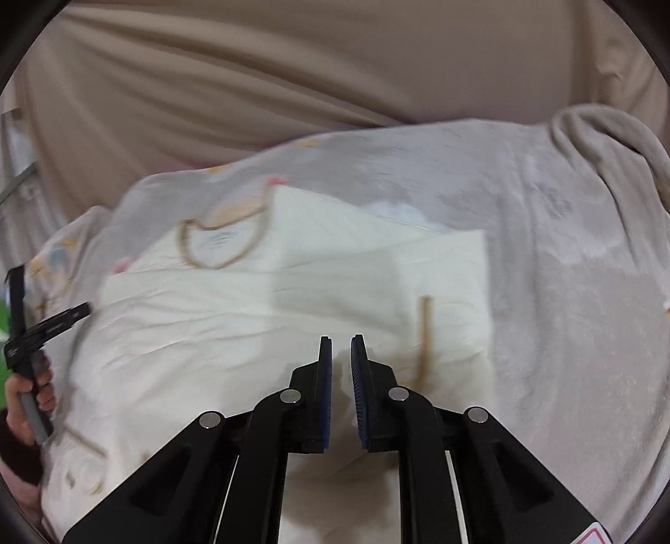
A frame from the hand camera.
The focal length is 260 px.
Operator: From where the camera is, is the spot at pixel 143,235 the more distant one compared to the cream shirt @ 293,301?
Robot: yep
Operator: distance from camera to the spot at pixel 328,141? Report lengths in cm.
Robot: 39.8 cm
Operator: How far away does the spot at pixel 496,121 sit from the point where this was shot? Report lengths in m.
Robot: 0.326 m
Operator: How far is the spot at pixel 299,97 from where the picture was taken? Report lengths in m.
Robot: 0.350 m
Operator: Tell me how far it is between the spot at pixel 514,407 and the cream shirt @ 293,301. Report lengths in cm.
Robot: 19.9 cm
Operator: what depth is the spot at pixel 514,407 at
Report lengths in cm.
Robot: 14.0 cm
